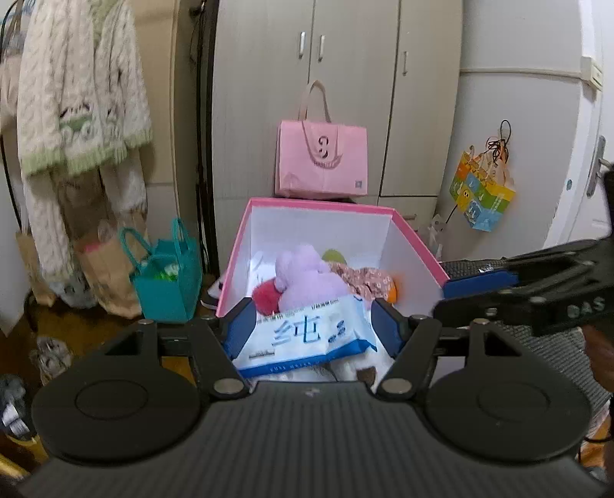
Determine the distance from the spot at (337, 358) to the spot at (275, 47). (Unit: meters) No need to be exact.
1.00
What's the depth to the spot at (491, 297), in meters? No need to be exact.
0.13
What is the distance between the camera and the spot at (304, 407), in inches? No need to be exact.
2
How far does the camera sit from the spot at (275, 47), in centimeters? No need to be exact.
84
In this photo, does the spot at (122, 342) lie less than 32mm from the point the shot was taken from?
No
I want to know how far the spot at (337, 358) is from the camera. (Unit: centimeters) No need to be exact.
20
